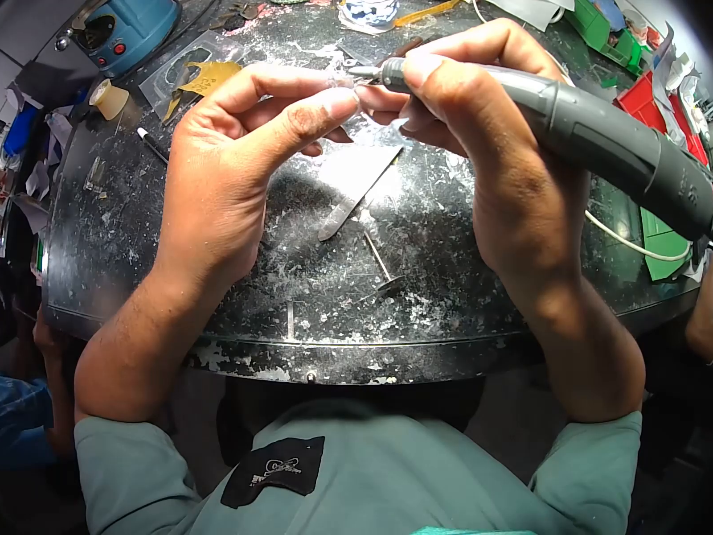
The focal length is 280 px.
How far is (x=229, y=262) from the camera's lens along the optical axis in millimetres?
122

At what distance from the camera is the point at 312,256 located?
0.668 feet

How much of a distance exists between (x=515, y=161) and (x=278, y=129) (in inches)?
3.70

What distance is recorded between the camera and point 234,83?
0.102m

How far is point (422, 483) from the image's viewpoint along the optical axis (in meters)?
0.188

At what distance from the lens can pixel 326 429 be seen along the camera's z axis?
281 millimetres

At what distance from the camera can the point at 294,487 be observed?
166mm

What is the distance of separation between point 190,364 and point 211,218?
167mm

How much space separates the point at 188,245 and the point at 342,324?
12.7cm

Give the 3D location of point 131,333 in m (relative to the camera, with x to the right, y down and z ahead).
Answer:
(-0.139, 0.043, 0.124)

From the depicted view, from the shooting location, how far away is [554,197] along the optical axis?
76 mm

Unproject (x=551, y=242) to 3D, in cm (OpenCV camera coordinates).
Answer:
(7.4, -0.9, 8.4)

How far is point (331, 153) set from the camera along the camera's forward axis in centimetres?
21.1

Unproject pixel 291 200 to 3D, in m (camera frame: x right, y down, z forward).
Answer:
(-0.051, -0.053, 0.207)

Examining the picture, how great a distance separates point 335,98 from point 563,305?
0.146 m

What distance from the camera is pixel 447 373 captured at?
0.198m
